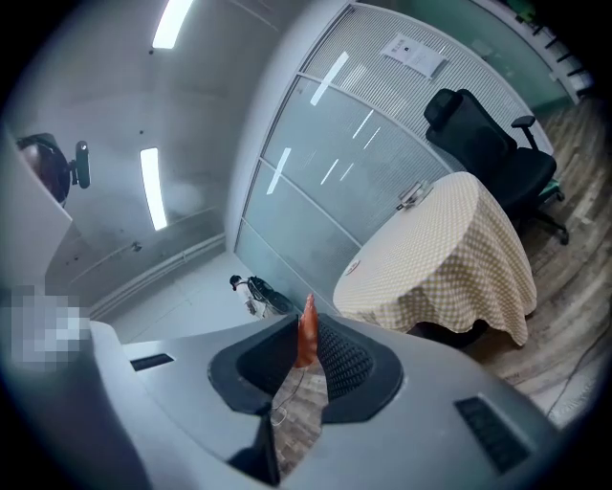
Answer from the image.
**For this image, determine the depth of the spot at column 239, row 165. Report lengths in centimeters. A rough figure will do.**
The spot at column 239, row 165 sits about 193 centimeters away.

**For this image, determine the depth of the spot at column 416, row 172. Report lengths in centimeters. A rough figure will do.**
The spot at column 416, row 172 sits about 98 centimeters away.

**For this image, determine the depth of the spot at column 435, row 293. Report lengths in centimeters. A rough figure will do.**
The spot at column 435, row 293 sits about 30 centimeters away.

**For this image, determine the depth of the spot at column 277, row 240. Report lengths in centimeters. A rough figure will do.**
The spot at column 277, row 240 sits about 218 centimeters away.

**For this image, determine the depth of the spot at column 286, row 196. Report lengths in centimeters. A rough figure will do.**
The spot at column 286, row 196 sits about 177 centimeters away.

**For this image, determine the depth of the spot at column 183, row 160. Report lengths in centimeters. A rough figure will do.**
The spot at column 183, row 160 sits about 170 centimeters away.

